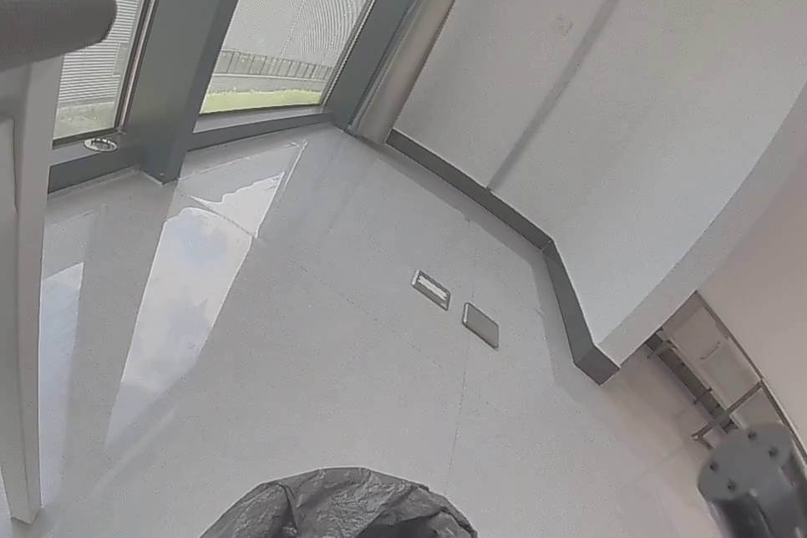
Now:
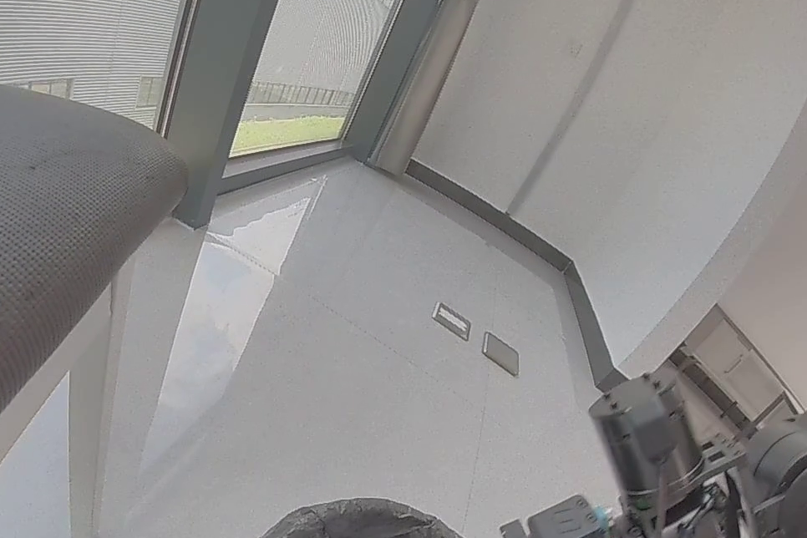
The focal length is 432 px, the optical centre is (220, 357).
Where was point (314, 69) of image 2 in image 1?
[296, 42]
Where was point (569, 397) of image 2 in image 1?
[548, 372]
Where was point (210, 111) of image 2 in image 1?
[181, 63]
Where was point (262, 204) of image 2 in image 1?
[237, 164]
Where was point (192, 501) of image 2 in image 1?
[150, 471]
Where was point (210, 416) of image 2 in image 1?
[172, 380]
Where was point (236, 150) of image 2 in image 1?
[209, 107]
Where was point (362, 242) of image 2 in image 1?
[339, 208]
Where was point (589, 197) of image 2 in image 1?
[572, 176]
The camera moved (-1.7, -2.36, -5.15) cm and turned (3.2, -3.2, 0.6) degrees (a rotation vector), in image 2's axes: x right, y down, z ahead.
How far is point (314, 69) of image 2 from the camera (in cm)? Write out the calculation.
Match in image 1: (296, 42)
Lens distortion: too large to triangulate
Depth ≈ 139.5 cm
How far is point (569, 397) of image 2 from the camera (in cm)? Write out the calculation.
Match in image 1: (548, 372)
Lens distortion: too large to triangulate
Depth ≈ 104.9 cm
